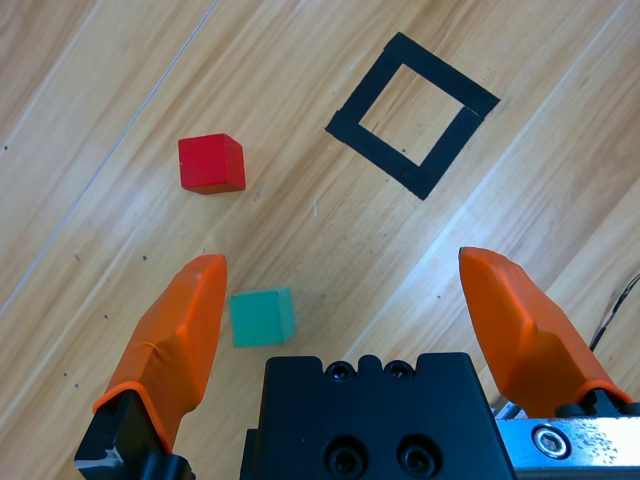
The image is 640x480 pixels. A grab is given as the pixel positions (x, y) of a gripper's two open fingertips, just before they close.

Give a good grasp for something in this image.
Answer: [[243, 281], [296, 342]]

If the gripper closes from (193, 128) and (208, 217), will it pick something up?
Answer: Yes

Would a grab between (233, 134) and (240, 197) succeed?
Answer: Yes

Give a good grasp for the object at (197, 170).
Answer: [[200, 203], [238, 134]]

